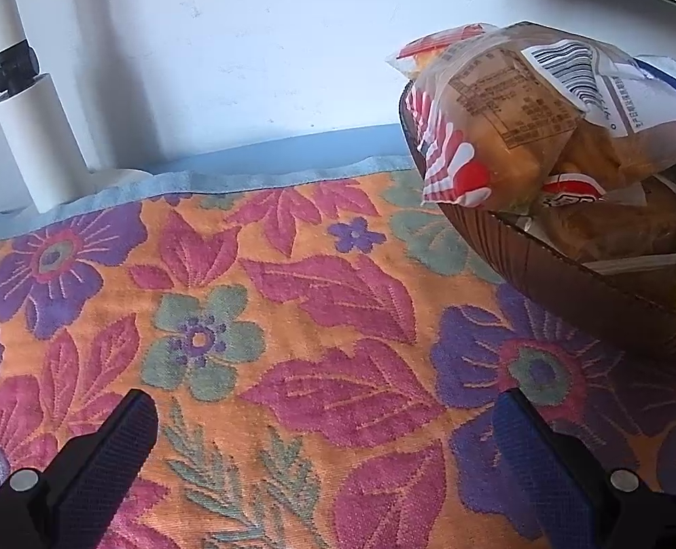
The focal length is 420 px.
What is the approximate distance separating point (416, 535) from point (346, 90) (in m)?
0.32

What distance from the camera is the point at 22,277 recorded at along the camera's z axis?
7.67 inches

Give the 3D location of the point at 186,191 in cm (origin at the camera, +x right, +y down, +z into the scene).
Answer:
(-9.2, -5.1, 24.0)

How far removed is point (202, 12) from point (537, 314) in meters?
0.30

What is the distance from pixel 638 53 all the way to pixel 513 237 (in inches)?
16.60

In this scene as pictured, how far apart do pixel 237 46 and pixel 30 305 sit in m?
0.23

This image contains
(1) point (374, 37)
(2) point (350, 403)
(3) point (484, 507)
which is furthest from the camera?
(1) point (374, 37)

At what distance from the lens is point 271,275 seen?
203mm

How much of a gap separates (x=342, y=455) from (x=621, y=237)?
0.430 feet

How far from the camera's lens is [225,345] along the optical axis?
0.583 feet

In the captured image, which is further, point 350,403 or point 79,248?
point 79,248

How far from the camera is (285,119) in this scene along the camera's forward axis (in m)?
0.33

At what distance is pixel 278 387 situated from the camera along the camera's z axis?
0.16 meters

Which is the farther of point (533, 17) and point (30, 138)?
point (533, 17)

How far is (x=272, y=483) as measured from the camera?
0.441 feet

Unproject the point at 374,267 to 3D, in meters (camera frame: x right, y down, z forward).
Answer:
(0.018, -0.003, 0.207)

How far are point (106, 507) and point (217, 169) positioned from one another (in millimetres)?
270

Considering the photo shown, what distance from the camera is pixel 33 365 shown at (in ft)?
0.54

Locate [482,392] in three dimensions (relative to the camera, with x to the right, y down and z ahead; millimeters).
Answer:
(58, 47, 156)

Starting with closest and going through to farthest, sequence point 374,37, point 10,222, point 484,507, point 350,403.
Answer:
point 484,507 → point 350,403 → point 10,222 → point 374,37

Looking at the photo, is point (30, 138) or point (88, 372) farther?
point (30, 138)

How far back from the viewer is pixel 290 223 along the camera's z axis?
0.23 m

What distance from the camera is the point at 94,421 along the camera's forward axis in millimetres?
150
